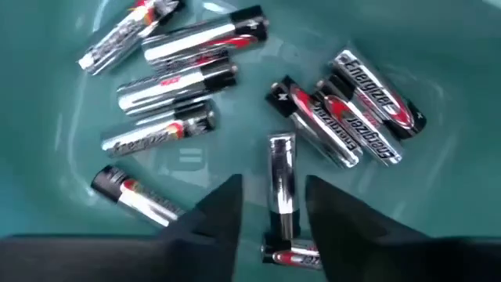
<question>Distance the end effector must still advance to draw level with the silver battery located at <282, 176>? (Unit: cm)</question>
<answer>Still 0.7 cm.</answer>
